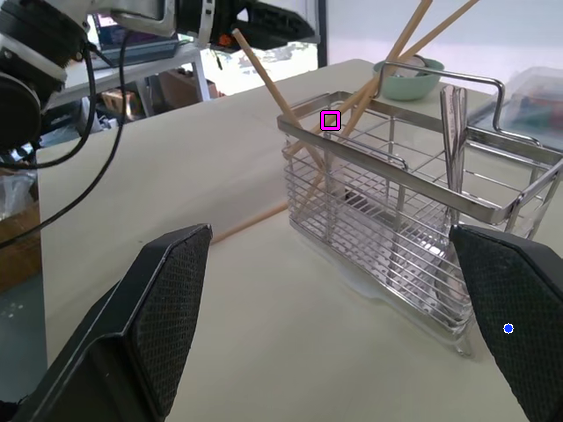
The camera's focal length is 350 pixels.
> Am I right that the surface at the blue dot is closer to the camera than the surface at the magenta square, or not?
Yes
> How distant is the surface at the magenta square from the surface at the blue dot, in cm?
26.0 centimetres
